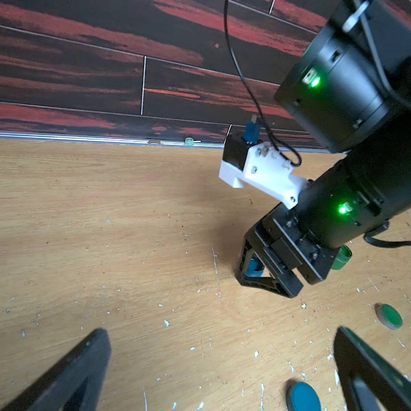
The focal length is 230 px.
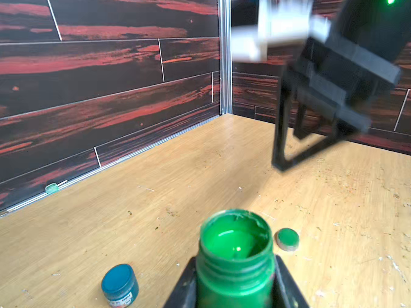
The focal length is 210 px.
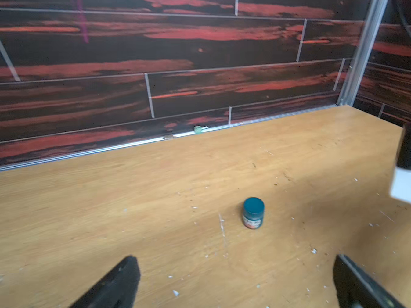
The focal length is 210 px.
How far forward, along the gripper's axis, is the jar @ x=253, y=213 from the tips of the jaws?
6.5 inches.
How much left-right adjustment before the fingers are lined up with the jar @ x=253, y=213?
Right 1.2 inches.
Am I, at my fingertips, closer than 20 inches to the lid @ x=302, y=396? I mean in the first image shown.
Yes.
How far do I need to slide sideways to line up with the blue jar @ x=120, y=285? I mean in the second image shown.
Left 4.8 inches.
